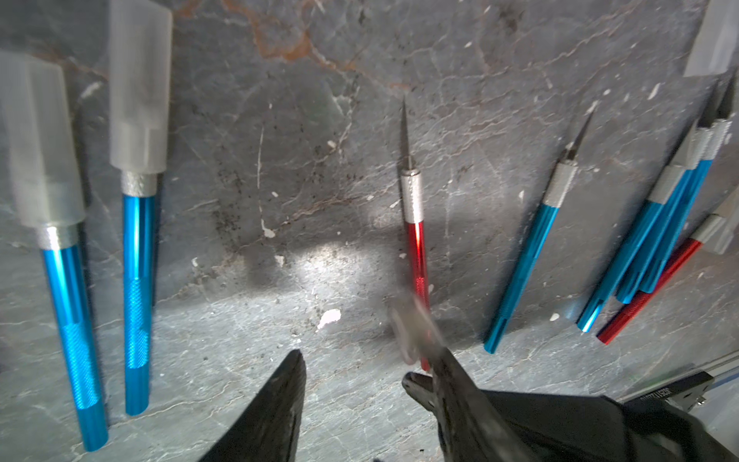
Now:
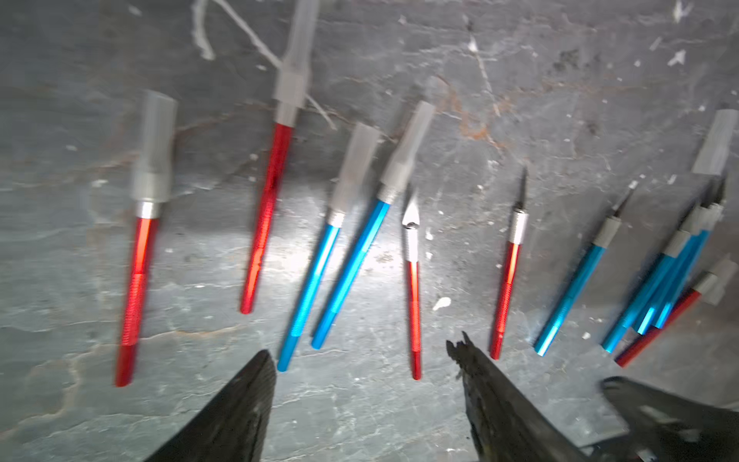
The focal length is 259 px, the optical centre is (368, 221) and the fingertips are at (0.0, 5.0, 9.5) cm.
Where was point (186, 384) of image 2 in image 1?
out of view
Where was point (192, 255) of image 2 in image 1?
out of view
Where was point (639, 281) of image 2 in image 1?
[619, 241]
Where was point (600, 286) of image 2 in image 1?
[563, 256]
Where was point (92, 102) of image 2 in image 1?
out of view
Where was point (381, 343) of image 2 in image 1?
[252, 381]
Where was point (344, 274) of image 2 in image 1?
[127, 309]
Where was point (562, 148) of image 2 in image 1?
[463, 60]
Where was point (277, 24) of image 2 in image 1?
out of view
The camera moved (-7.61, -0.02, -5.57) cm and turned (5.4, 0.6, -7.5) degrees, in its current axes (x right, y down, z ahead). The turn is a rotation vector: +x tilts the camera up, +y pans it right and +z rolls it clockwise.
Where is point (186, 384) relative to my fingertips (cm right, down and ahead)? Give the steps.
Match in image 1: out of view, so can't triangulate
Depth ≈ 15.1 cm
Right of the camera ≈ -10.6 cm
Down from the camera ≈ 8.9 cm
Offset = (right, down, depth) − fingertips = (-10.6, 8.9, 15.1) − (0.0, 5.0, 9.5) = (-10.6, 3.9, 5.6) cm
Between the fingers? no
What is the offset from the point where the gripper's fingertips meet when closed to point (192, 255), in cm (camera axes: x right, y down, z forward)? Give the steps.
Match in image 1: out of view, so can't triangulate
Depth ≈ 12.7 cm
Right of the camera = (x − centre x) × depth / focal length = (192 − 368) × 12.7 / 259 = -8.6 cm
Down from the camera = (y − centre y) × depth / focal length = (255 − 221) × 12.7 / 259 = 1.7 cm
Offset = (right, down, depth) − fingertips = (-8.6, 1.7, 12.7) − (0.0, 5.0, 9.5) = (-8.6, -3.3, 3.2) cm
Between the fingers? no
